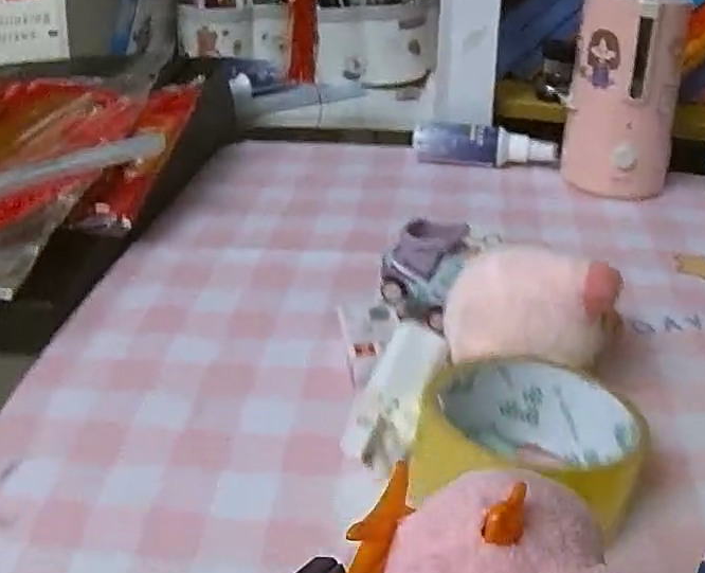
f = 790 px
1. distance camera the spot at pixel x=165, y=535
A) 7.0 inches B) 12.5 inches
B
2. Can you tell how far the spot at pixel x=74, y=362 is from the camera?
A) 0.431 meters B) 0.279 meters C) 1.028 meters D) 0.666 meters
A
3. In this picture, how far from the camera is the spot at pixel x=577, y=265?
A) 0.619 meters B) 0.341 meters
B
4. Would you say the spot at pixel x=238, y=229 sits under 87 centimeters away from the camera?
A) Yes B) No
A
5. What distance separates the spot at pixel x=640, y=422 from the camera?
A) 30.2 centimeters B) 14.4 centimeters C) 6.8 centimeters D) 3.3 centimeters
A
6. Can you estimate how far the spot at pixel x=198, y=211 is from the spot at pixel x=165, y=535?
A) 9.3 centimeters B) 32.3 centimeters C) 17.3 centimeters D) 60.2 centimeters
B
